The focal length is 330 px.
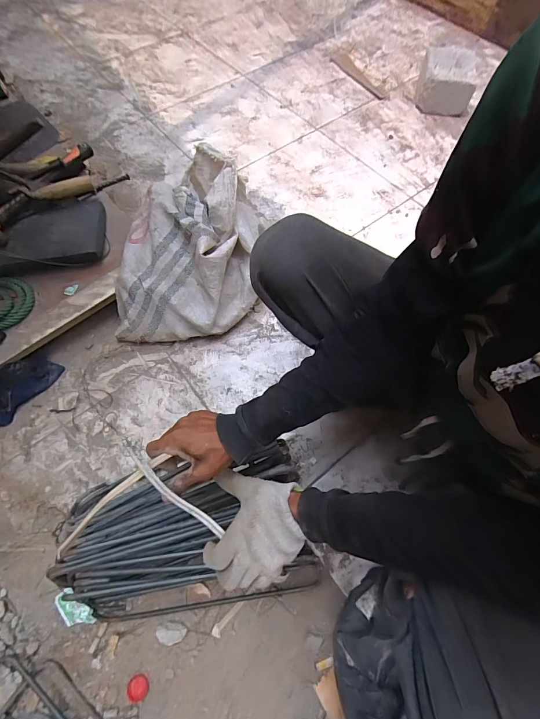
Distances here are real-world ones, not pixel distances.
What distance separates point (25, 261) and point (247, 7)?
149.2 centimetres

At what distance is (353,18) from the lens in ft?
4.344

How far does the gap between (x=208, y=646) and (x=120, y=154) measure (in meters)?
1.232

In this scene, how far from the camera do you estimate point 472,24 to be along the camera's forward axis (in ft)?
4.220

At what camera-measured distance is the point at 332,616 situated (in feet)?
1.793

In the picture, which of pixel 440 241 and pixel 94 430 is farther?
pixel 94 430

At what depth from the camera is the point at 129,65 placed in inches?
47.62

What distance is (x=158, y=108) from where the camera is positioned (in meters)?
1.096

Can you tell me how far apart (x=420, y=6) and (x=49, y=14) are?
1519mm

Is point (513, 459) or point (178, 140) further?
point (178, 140)

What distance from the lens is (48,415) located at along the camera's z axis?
0.679m

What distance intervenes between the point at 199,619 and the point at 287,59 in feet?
5.504

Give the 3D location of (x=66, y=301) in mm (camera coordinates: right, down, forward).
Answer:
(-430, -123, 703)

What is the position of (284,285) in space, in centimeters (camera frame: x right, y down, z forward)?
(1.7, -8.5, 37.7)

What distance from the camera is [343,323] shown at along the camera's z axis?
0.392m

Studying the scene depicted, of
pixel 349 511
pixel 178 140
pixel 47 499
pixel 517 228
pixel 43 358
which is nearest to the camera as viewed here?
pixel 517 228

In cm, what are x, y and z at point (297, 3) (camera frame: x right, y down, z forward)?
(11.6, -149.8, 139.4)

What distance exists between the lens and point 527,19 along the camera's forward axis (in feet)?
3.880

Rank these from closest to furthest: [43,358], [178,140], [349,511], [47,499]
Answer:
[349,511]
[47,499]
[43,358]
[178,140]

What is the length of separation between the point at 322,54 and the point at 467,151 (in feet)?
4.599

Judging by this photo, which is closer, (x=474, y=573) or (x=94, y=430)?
(x=474, y=573)

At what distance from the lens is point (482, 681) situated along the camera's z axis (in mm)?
251

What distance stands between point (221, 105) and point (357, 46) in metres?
0.613
